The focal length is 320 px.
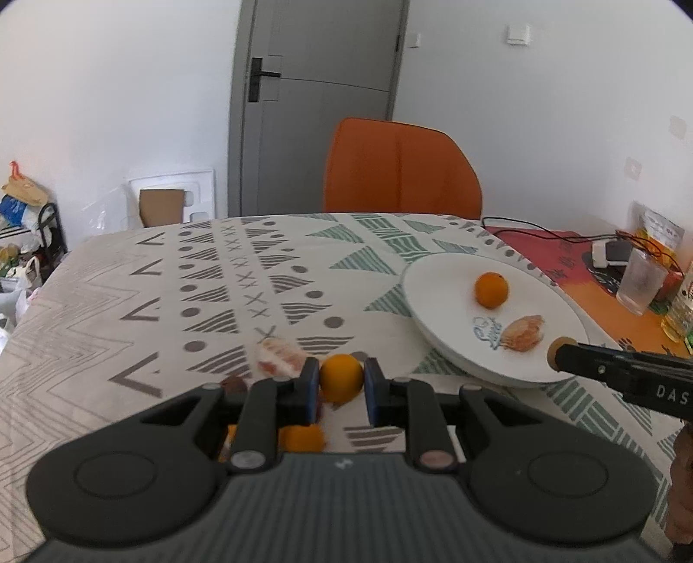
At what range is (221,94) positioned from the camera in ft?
4.182

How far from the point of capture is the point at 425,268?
0.335 m

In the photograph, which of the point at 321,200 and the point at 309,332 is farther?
the point at 321,200

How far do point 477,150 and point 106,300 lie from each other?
128.8 cm

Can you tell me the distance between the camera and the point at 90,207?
3.775ft

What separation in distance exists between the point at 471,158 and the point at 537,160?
338mm

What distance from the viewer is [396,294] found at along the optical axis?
1.128 feet

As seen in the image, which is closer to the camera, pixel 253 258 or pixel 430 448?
pixel 430 448

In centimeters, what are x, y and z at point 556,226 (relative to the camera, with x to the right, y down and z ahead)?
(67.9, -19.8, 84.8)

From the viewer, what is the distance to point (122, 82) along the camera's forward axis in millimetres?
1022

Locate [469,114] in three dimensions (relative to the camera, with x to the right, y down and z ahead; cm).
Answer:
(52.2, -72.0, 111.5)

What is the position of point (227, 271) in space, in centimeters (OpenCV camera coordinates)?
(-12.9, -2.0, 34.2)

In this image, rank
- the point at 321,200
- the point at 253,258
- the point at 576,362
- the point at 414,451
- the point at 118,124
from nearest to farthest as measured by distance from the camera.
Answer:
1. the point at 414,451
2. the point at 576,362
3. the point at 253,258
4. the point at 118,124
5. the point at 321,200

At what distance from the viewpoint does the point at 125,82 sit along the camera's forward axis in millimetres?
1030

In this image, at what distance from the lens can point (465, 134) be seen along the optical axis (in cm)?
116.0

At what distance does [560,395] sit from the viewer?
238 mm

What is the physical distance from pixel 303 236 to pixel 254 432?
381 millimetres

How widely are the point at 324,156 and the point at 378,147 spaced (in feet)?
3.155

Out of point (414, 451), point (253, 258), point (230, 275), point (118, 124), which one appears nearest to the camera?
point (414, 451)

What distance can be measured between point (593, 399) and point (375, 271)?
0.286 meters

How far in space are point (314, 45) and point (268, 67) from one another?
0.262 metres

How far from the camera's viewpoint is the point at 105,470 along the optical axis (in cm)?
4.5

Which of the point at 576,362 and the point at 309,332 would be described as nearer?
the point at 576,362
